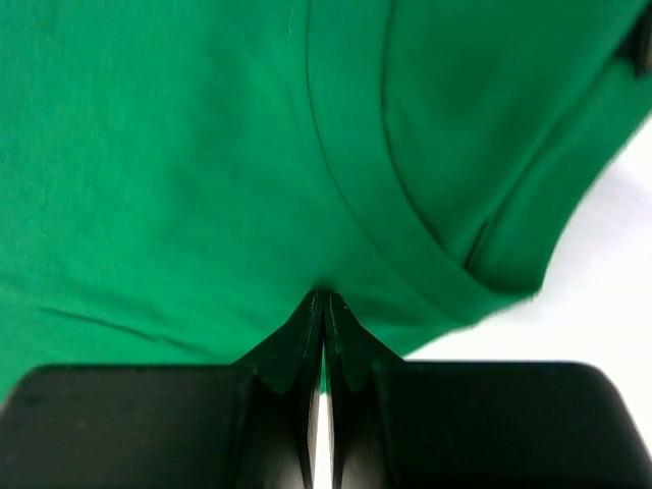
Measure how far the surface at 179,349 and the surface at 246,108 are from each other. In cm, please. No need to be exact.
11 centimetres
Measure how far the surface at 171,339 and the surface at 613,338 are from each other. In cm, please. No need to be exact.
18 centimetres
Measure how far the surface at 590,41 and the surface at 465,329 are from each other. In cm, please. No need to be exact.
11 centimetres
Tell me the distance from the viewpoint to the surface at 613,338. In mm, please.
161 millimetres
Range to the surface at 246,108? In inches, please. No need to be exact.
4 inches
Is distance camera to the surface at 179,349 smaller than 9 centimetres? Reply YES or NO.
NO
